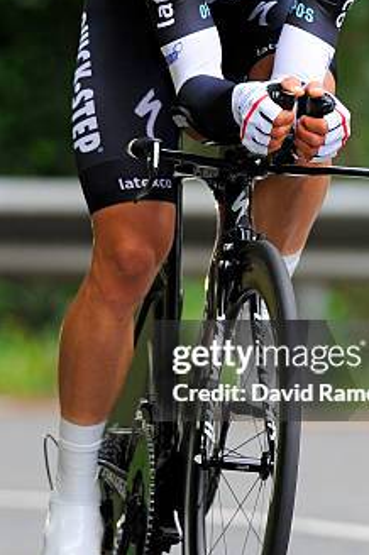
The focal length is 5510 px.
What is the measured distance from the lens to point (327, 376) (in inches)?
444

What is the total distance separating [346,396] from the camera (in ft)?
37.6

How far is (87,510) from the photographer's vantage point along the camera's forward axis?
1296 cm

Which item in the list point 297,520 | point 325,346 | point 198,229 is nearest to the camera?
point 325,346

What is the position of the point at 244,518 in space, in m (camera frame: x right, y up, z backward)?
(0.13, -0.51, -11.60)

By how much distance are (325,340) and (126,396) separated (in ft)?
6.58

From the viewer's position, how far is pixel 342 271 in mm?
26059

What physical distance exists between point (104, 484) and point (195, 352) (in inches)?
41.4

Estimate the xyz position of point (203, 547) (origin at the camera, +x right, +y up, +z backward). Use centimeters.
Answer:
(4, -59, -1210)

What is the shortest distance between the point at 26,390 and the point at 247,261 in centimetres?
1564

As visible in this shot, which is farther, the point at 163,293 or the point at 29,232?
the point at 29,232

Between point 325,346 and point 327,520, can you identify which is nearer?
point 325,346

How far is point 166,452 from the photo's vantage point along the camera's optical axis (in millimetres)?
12508

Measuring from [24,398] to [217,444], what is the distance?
15.1 meters

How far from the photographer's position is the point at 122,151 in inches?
489

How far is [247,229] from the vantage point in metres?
12.1

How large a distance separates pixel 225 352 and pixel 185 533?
500mm

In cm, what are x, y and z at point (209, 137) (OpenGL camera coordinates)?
(5, 30, -1192)

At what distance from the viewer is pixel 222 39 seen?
12.7 meters

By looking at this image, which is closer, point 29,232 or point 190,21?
point 190,21

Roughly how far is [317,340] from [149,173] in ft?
3.62

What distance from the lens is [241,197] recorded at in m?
12.2

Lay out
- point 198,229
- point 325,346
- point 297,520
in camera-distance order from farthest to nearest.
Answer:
point 198,229
point 297,520
point 325,346
